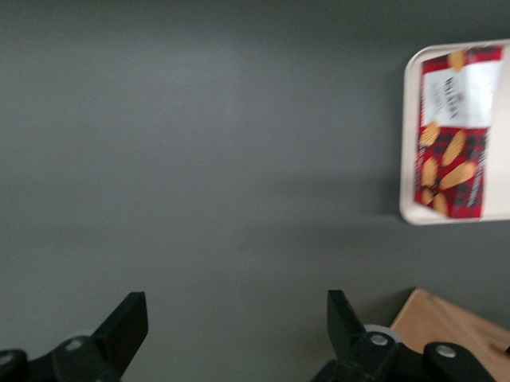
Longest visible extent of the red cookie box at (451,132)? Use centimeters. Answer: Approximately 20.3 cm.
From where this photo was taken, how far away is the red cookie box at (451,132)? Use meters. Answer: The depth is 0.403 m.
